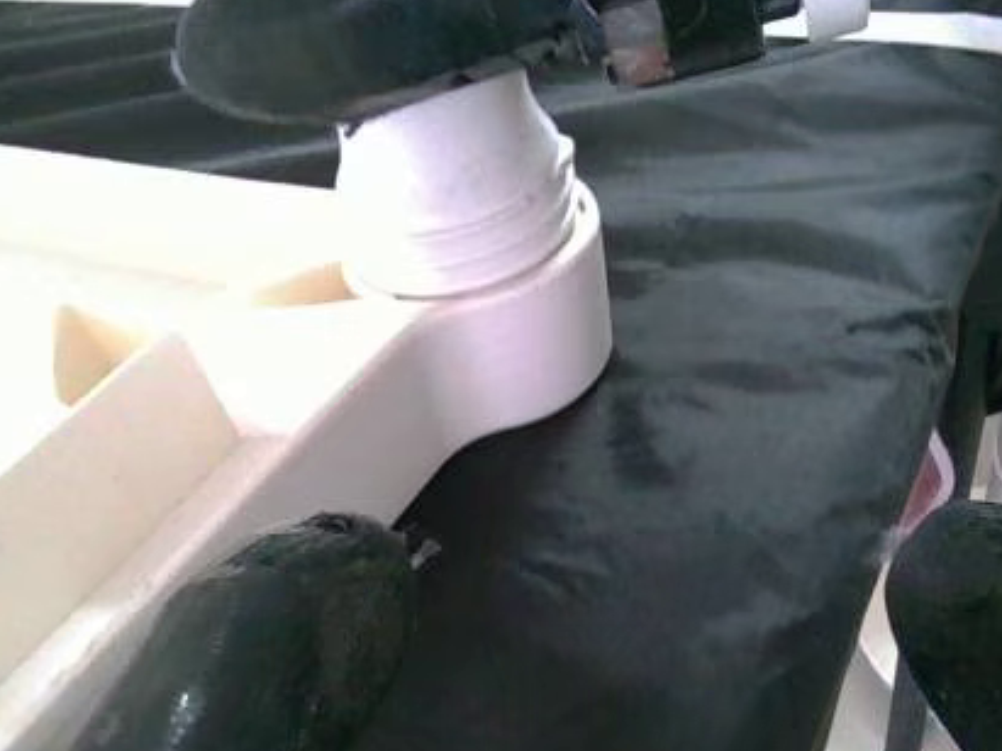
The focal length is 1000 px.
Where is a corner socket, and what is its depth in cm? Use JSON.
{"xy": [501, 276], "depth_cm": 19.4}
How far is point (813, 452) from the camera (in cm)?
20.1
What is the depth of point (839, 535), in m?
0.184
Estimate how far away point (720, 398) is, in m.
0.219
